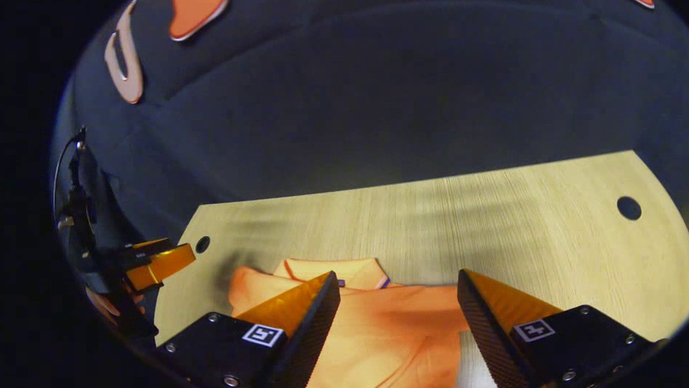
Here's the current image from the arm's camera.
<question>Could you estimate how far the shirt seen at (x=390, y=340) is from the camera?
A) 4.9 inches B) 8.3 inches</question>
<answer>B)</answer>
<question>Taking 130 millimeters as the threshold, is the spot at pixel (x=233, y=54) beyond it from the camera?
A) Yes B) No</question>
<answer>A)</answer>
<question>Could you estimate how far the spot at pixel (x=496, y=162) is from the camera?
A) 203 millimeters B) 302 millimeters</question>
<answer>B)</answer>
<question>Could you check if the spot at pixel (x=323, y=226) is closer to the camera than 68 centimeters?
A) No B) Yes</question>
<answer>B)</answer>
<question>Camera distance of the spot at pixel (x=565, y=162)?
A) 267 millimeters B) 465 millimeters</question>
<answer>A)</answer>
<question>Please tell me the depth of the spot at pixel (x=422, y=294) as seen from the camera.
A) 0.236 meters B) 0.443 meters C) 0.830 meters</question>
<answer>A)</answer>
